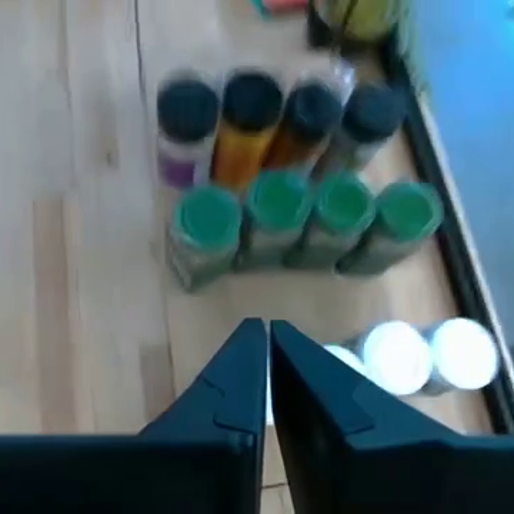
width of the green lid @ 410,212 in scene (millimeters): 46
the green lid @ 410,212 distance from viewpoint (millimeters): 319
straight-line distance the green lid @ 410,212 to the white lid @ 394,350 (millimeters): 97
